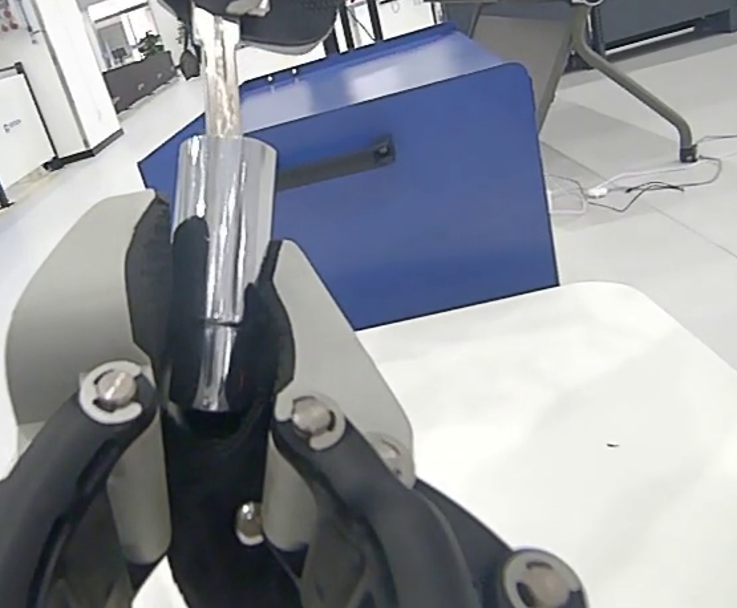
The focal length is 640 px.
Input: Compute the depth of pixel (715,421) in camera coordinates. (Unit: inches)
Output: 18.4 in
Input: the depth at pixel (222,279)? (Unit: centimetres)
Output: 11.2 cm
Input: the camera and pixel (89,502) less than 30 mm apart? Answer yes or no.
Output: no
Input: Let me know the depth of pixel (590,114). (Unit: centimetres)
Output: 332.3 cm
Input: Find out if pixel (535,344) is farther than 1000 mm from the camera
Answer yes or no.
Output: no
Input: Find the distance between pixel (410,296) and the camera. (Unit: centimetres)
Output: 70.4 cm
